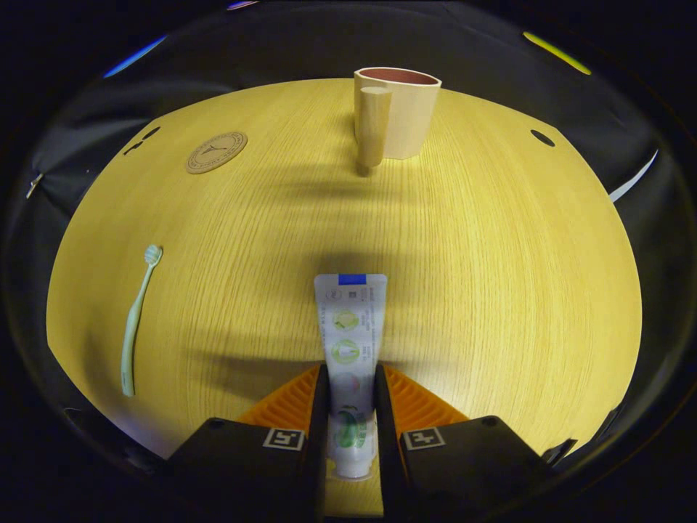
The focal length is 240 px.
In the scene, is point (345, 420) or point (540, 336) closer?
point (345, 420)

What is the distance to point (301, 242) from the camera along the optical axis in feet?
0.581

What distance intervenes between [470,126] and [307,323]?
36.2 centimetres

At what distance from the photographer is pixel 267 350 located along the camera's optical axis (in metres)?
0.144

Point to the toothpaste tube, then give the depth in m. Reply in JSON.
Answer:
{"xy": [348, 342], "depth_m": 0.119}

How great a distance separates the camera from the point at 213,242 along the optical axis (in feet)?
0.592

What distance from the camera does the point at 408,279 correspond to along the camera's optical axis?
163mm

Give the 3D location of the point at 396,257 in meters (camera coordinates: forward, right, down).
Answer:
(0.170, 0.035, -0.003)

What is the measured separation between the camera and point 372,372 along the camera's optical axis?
11.9cm

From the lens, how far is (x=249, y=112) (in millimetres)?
284

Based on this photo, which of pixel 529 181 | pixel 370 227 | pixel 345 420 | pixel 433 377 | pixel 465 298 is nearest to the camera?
pixel 345 420

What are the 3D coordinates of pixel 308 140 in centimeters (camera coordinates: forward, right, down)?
(23.4, -4.6, -15.8)

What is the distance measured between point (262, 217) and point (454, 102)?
1.332 ft

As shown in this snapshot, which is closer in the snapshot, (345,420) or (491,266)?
(345,420)

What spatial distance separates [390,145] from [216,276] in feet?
0.669

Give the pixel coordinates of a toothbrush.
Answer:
[133, 322]

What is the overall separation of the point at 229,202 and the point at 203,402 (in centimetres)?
20.4

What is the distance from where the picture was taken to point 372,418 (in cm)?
11.1

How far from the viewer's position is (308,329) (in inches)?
5.90
